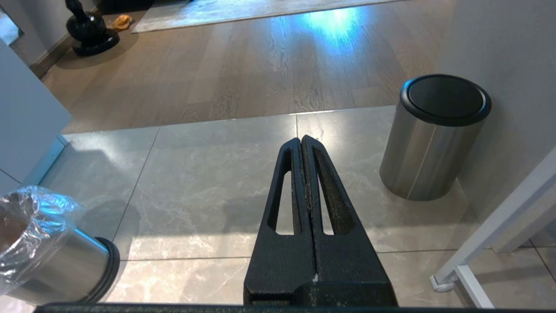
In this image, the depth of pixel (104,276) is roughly 76 cm.
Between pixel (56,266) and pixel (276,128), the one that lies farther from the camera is pixel (276,128).
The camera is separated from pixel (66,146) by 117 cm.
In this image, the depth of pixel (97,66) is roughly 160 cm.
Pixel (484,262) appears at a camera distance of 69 cm.
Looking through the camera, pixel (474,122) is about 62 cm away.
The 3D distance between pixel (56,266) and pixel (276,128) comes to 77 cm.
